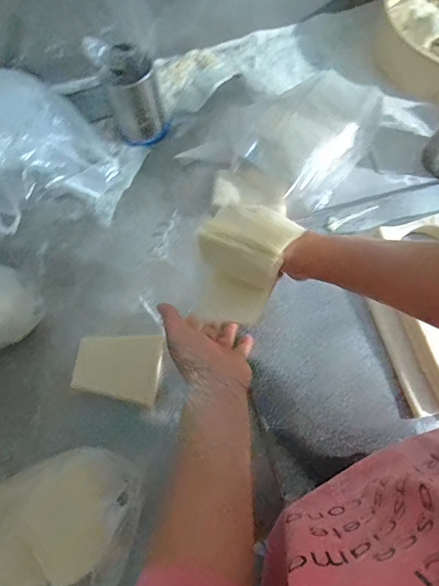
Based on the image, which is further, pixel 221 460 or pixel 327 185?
pixel 327 185

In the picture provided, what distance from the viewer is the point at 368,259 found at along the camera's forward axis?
1.186 feet

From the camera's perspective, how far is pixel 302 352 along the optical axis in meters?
0.528

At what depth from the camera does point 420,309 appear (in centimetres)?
35.6

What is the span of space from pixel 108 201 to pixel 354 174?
1.291 ft

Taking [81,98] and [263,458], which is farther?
[81,98]

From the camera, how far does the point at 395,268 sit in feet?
1.150

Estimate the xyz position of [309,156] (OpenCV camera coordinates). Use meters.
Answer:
(0.129, -0.196, 0.573)

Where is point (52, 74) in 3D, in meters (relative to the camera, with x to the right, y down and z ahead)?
(-0.279, -0.364, 0.668)

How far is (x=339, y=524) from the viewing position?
31.9 centimetres

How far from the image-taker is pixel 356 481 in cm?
37.7

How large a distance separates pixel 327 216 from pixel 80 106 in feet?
1.475

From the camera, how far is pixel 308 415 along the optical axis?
1.644 ft

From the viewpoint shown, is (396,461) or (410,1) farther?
(410,1)

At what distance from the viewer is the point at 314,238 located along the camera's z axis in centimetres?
37.9

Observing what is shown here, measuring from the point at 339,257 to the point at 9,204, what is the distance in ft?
1.520

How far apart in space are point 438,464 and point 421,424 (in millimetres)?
178

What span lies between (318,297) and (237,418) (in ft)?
0.815

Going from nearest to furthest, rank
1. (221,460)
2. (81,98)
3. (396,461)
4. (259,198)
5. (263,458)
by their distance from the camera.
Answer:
(221,460)
(396,461)
(263,458)
(259,198)
(81,98)

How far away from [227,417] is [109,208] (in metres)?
0.408

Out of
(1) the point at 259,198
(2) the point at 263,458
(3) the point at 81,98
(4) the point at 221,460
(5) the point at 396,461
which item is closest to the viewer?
(4) the point at 221,460

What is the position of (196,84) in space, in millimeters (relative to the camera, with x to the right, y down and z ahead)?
(-41, -368, 705)

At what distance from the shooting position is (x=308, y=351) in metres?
0.527
